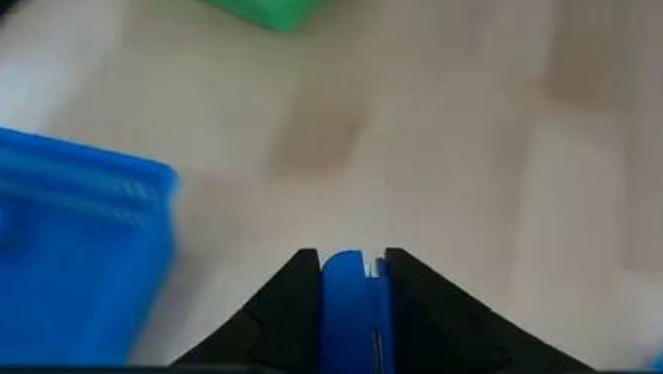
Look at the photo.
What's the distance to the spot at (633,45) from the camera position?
12.4 in
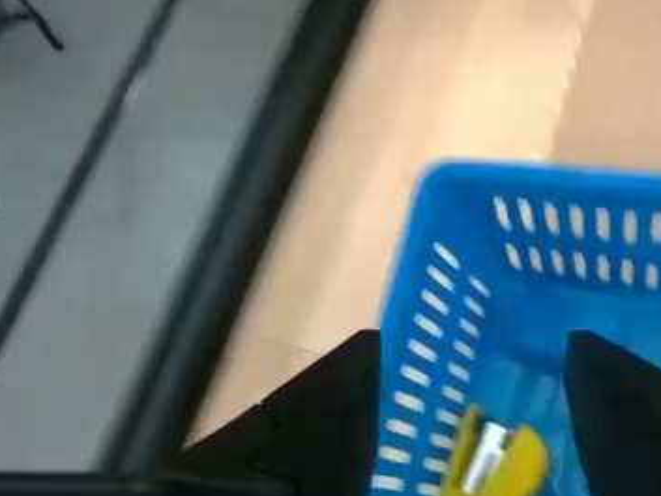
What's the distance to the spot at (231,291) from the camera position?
9.3 in
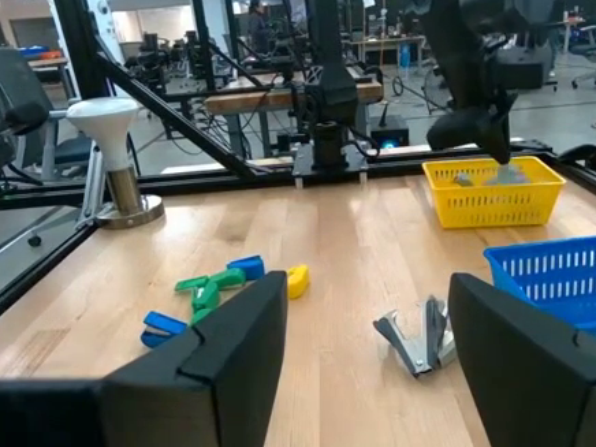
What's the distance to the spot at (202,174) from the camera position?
31.4 in
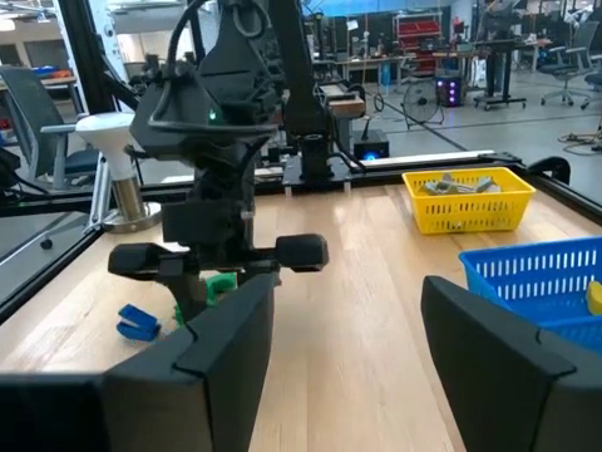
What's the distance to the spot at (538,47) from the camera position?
154.0 in
